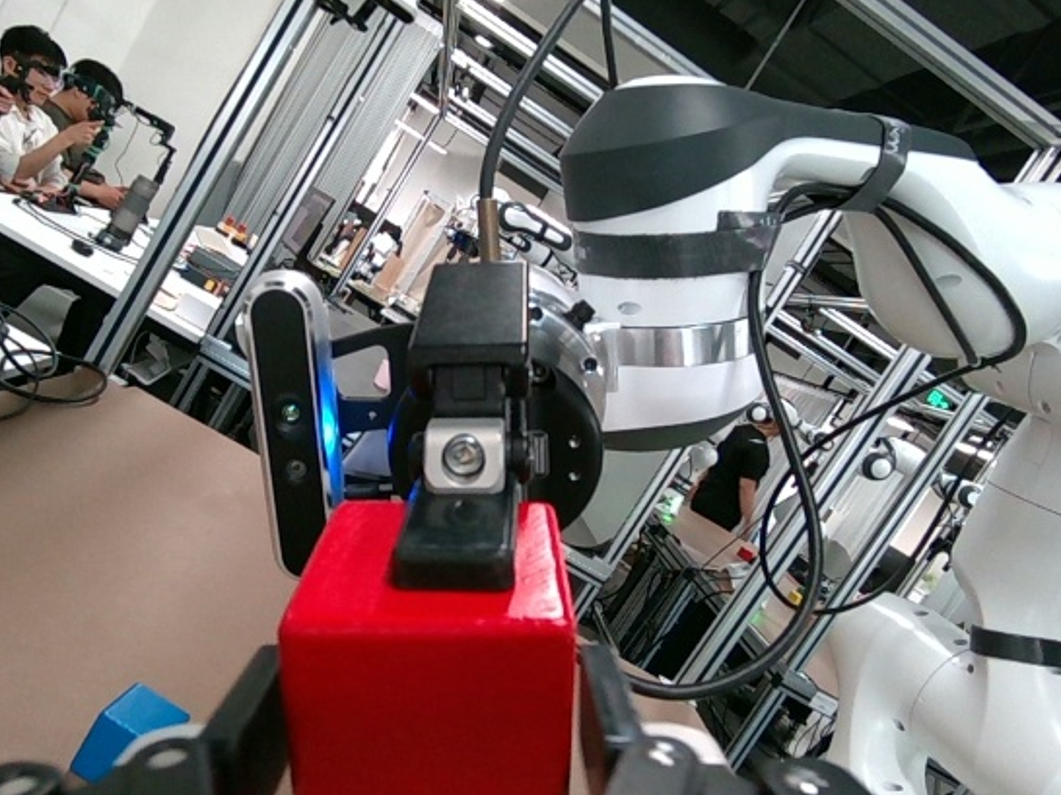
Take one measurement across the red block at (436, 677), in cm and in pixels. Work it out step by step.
Real span: about 5.0 cm
Edges: (282, 677), (572, 677)
Span in pixels = 572 - 282 = 290 px
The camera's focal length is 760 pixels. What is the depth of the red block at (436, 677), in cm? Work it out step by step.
Depth = focal length * real span / span in pixels = 760 * 5.0 / 290 = 13.1 cm
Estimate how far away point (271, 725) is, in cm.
13.8
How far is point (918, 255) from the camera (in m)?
0.425
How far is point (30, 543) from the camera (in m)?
0.736
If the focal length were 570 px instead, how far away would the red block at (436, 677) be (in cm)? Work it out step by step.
Depth = focal length * real span / span in pixels = 570 * 5.0 / 290 = 9.8 cm
